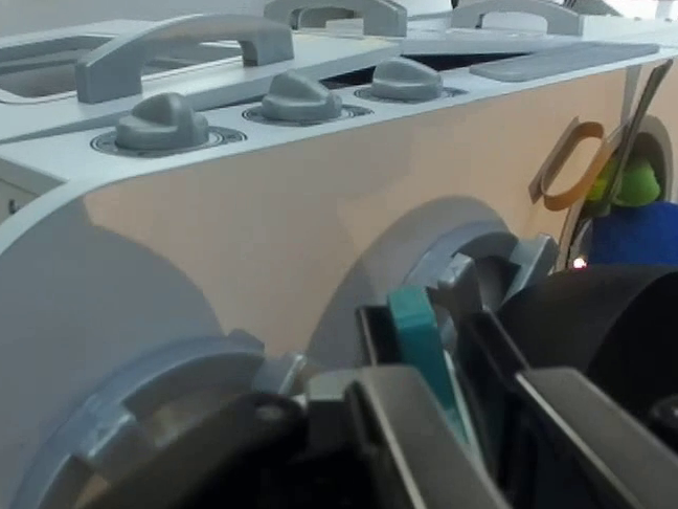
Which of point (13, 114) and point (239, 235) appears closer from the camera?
point (239, 235)

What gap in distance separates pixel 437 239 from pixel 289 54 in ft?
0.441

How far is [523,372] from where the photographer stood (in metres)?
0.140

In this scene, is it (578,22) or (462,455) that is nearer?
(462,455)

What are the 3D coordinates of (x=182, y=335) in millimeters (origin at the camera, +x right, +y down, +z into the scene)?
(-52, 27, 253)

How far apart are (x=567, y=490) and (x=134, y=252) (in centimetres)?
15.3

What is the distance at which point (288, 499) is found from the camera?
0.380ft

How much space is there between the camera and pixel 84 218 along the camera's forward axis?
0.214m

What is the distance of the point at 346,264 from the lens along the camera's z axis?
0.308 metres

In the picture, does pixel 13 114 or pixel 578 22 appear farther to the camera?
pixel 578 22

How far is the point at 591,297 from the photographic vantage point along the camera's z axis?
0.310 meters

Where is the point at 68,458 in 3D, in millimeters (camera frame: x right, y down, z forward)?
(-78, 59, 216)

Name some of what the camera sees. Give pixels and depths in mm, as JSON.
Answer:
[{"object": "thin grey strip", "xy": [635, 131], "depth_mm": 470}]

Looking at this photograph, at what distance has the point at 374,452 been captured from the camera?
111 millimetres

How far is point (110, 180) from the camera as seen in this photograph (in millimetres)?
218

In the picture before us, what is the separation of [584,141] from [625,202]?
0.412 feet

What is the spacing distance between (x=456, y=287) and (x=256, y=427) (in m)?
0.226

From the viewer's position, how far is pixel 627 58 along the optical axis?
1.599ft
